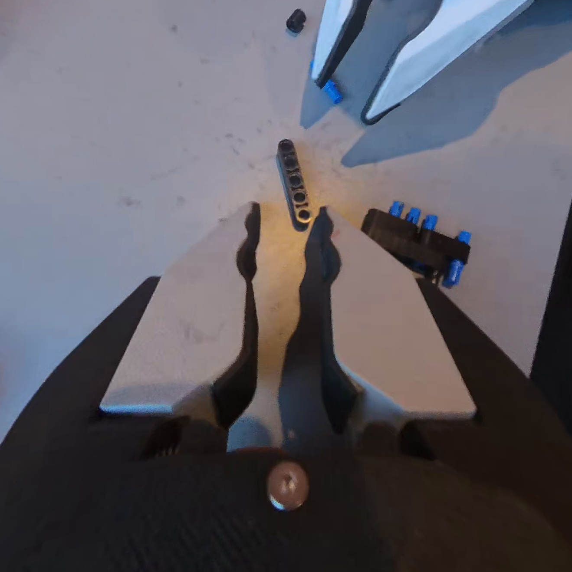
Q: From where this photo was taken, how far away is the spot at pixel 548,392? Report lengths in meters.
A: 0.237 m
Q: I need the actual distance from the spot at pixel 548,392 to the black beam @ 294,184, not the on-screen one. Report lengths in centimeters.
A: 22.0 cm
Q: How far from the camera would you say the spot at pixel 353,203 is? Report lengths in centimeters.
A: 15.6 cm
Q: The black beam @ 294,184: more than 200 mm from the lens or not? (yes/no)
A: no
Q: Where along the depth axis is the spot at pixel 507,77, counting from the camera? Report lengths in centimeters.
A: 16.8 cm
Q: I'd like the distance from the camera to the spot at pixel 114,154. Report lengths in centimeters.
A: 15.1 cm
